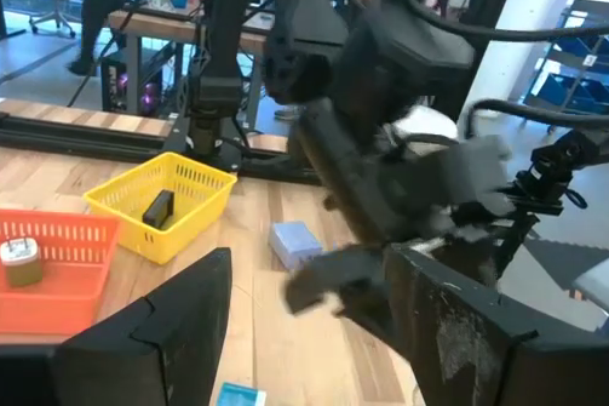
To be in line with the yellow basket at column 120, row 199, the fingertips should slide 19.9 centimeters left.
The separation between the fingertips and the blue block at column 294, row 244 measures 35.0 centimeters.
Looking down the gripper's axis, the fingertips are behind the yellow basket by 34.0 centimeters.
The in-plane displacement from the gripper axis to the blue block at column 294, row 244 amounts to 0.9 centimeters right and 15.8 centimeters down.
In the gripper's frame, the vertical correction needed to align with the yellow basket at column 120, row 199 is 11.3 centimeters down.
